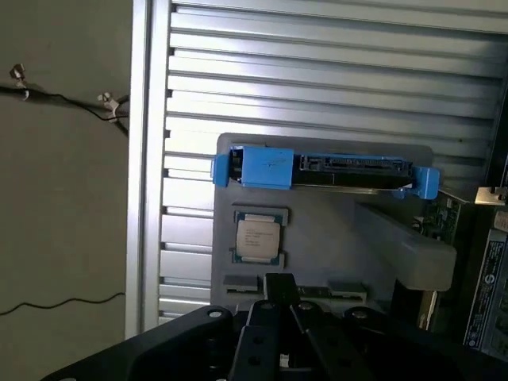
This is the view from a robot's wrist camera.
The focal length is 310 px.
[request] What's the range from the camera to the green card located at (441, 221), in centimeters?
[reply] 25.4cm
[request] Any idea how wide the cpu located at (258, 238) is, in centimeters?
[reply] 4.1cm
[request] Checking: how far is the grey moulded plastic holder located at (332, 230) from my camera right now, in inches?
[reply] 12.6in
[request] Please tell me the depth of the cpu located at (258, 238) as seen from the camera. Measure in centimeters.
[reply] 30.7cm
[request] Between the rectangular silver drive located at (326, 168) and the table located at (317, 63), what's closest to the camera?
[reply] the rectangular silver drive
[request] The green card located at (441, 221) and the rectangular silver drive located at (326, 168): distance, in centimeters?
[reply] 15.2cm
